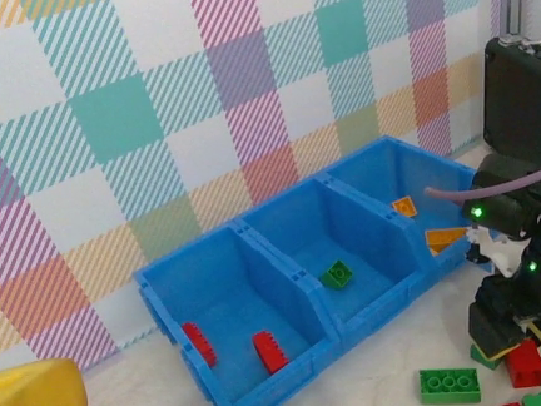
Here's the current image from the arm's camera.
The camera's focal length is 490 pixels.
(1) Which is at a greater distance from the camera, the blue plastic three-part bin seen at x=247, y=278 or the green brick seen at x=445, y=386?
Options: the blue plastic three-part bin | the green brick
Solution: the blue plastic three-part bin
